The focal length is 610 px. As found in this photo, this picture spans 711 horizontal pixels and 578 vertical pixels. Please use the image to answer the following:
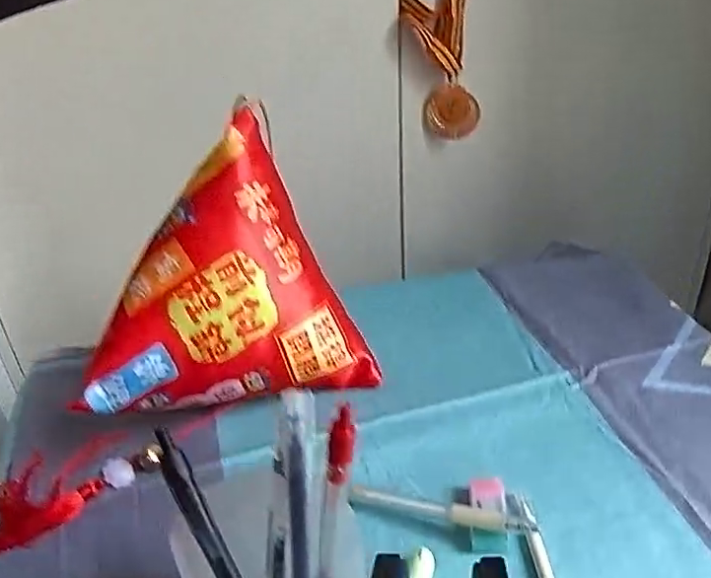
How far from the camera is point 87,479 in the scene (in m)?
0.366

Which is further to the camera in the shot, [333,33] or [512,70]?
[512,70]

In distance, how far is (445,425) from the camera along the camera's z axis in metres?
0.385

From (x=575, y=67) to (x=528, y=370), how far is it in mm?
467

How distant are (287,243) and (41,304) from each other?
1.485 feet

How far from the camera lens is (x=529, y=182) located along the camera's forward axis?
77.3cm

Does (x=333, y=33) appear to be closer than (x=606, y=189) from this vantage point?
Yes

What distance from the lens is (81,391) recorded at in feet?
1.103

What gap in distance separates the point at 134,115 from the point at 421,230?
1.245ft

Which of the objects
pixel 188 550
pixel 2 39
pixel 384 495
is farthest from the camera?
pixel 2 39

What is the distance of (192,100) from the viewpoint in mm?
624

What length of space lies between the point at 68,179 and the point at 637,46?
0.712 m

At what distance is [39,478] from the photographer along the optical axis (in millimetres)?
370

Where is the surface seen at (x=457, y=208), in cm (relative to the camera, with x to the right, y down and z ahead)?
(12.7, -10.5, 76.7)

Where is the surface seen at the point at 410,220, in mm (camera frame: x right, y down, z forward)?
(68, -87, 760)

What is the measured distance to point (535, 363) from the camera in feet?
1.430

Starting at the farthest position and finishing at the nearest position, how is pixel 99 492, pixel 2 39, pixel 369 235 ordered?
pixel 369 235, pixel 2 39, pixel 99 492

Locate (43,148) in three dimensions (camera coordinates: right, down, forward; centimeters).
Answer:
(-34.6, -17.1, 59.9)

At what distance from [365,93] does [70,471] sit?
0.495m

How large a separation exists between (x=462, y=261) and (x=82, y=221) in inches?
19.20

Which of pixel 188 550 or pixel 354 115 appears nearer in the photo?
pixel 188 550

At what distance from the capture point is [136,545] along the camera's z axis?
0.317 metres

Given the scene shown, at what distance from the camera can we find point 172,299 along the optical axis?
0.352 metres
